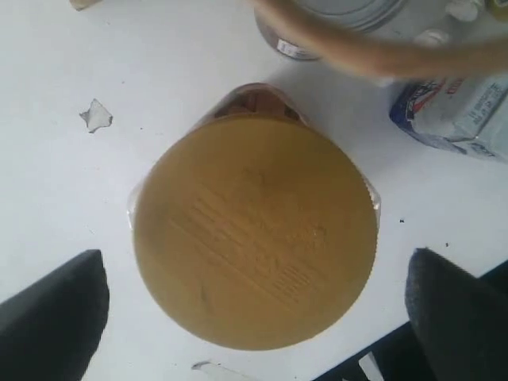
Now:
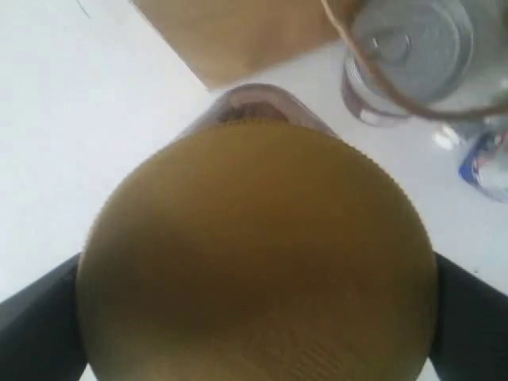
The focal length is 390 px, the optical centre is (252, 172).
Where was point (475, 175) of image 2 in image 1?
[410, 119]
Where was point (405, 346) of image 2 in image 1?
moved
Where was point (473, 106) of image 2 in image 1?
[410, 33]
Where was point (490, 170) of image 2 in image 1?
[428, 115]
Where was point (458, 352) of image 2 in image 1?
on the gripper
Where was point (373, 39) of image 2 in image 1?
out of view
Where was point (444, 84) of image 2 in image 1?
[379, 3]
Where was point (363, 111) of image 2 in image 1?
[279, 42]
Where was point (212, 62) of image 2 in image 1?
out of view
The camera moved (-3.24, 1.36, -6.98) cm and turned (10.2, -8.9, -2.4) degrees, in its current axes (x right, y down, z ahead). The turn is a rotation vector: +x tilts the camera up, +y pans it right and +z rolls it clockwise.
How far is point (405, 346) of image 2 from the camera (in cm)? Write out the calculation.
Match in image 1: it moved, so can't triangulate
Depth by eye: about 8.5 cm
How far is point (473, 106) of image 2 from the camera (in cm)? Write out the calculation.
Match in image 1: (410, 33)
Lens distortion: small
Without the rotation = (410, 33) rotated by (-10.2, 8.9, 2.4) degrees = (481, 108)
Parallax in x = 481 - 473 = 8 px, too small to triangulate
Depth by eye: about 34.2 cm
